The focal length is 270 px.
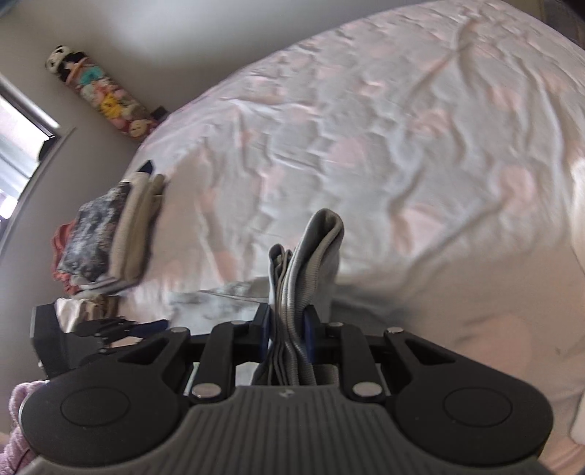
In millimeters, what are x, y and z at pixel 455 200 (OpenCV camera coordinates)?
(211, -58, 295)

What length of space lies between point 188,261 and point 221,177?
0.204 metres

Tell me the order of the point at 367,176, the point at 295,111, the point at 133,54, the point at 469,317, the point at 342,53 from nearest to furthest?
1. the point at 469,317
2. the point at 367,176
3. the point at 295,111
4. the point at 342,53
5. the point at 133,54

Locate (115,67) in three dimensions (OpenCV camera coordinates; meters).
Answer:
(-1.339, -1.394, 1.473)

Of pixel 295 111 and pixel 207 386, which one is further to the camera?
pixel 295 111

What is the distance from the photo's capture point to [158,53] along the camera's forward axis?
4.771ft

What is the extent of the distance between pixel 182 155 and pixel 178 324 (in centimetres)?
55.3

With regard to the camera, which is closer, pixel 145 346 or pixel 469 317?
pixel 145 346

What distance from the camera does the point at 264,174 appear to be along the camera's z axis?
1.688 feet

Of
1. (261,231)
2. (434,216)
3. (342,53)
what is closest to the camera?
(434,216)

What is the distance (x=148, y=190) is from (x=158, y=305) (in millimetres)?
328

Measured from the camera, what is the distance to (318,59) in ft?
2.225

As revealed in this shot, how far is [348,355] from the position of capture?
7.6cm

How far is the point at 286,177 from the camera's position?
476 millimetres

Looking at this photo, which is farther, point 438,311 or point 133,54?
point 133,54

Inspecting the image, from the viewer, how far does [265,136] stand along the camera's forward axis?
22.75 inches

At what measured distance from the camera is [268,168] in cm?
51.6

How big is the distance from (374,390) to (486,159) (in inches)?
14.77

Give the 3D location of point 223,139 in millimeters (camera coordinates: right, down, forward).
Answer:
(-169, -282, 673)

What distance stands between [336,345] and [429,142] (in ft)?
1.225

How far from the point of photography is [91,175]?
160.5cm

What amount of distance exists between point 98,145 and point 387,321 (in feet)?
7.493

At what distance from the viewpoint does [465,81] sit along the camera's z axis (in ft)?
1.155
